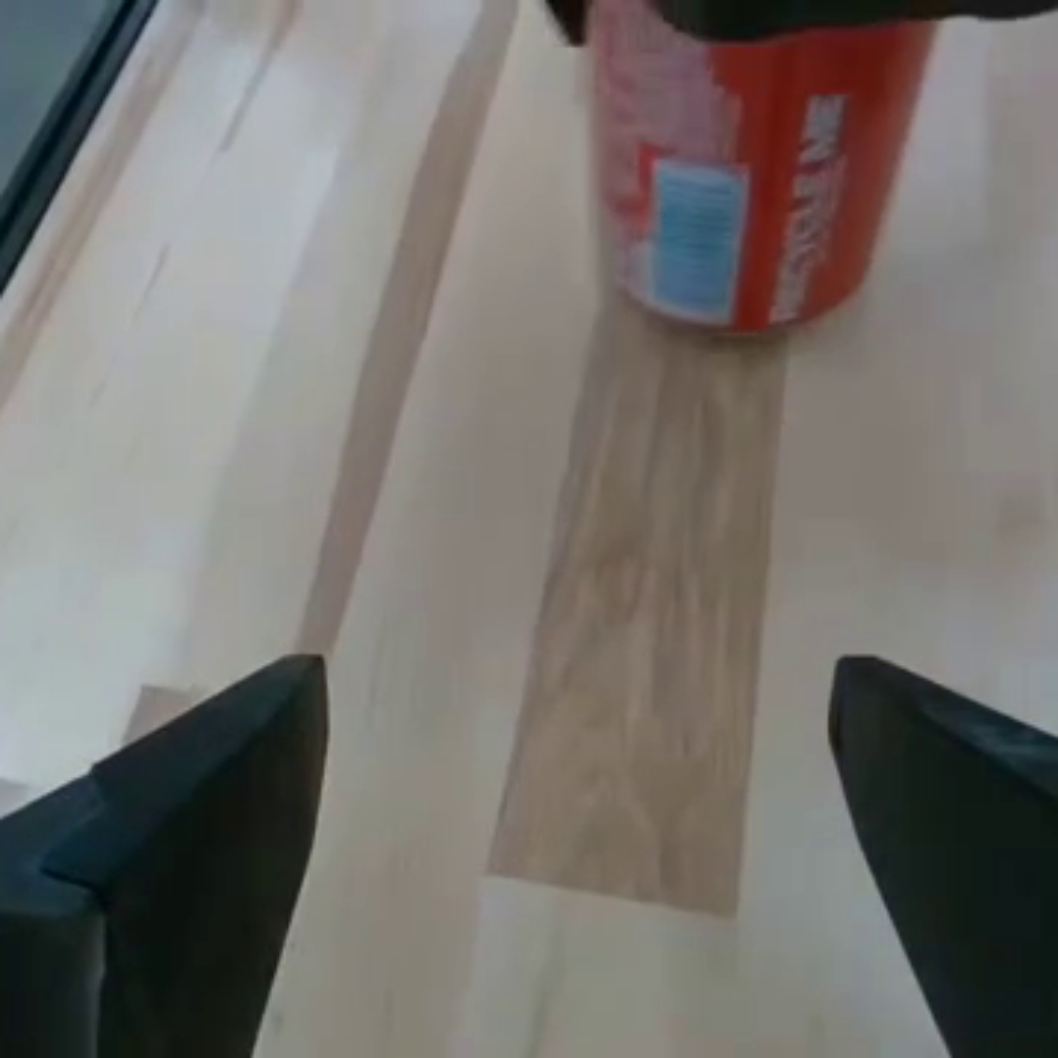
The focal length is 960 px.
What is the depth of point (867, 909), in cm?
16.4
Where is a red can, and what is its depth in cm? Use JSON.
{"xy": [752, 131], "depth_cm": 16.6}
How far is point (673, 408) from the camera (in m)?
0.221
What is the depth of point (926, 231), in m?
0.228
